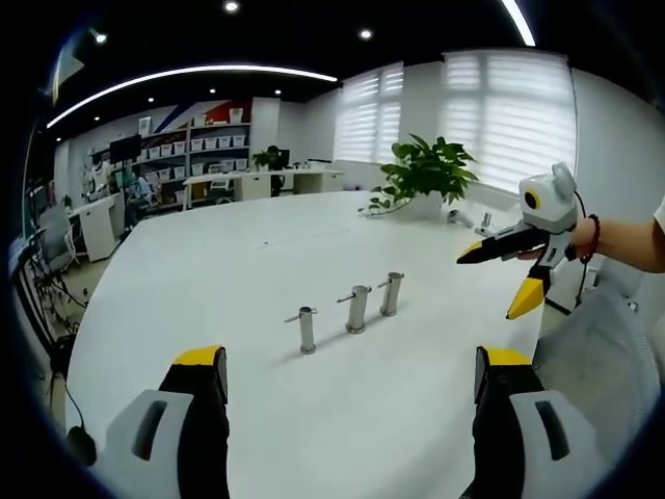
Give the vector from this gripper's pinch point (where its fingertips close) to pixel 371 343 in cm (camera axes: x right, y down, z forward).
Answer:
(2.7, 5.7, 14.8)

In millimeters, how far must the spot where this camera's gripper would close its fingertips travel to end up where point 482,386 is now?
72

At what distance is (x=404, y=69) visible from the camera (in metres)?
2.38

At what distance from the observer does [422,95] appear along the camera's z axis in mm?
2315

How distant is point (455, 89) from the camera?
6.297ft

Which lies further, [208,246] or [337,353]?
[208,246]

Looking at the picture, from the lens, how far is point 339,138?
3.96 m

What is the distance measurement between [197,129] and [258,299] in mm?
5340

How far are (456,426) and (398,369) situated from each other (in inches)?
3.95

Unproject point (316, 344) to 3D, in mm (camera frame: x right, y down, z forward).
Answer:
(-39, 114, 255)

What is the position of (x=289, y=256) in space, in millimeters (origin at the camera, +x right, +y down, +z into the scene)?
(-128, 6, 472)

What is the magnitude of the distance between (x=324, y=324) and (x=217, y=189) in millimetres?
4704

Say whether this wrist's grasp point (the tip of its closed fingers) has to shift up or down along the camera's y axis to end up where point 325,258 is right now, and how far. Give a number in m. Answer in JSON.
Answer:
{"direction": "up", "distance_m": 0.048}

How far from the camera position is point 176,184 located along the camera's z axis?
11.714ft

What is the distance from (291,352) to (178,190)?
206.53 inches

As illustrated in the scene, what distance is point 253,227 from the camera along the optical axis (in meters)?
0.64

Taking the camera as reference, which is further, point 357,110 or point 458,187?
point 357,110

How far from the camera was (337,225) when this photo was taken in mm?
704

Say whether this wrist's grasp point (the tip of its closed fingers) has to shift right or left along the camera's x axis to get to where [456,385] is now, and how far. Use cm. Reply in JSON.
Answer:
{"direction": "right", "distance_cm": 12.3}

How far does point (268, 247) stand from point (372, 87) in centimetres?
386.5

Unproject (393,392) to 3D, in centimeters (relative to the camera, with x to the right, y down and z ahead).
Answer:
(4.8, 14.8, 19.6)

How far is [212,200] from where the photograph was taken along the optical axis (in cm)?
393.4

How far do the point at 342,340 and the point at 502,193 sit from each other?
7.852ft

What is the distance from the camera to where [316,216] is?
2.551ft

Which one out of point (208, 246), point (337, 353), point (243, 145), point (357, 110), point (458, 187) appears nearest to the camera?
point (337, 353)

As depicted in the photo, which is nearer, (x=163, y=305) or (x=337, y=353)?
(x=337, y=353)

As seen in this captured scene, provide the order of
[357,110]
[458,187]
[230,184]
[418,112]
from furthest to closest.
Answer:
1. [230,184]
2. [357,110]
3. [418,112]
4. [458,187]
